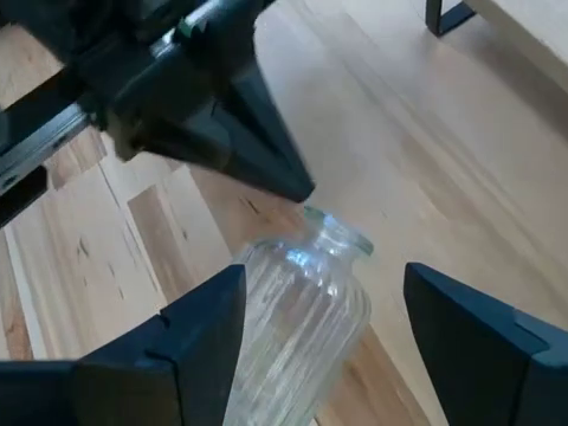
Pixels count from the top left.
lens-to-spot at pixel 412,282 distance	4 inches
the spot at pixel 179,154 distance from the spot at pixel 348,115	4 inches
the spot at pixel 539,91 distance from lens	7 inches
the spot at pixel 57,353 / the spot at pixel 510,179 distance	10 inches
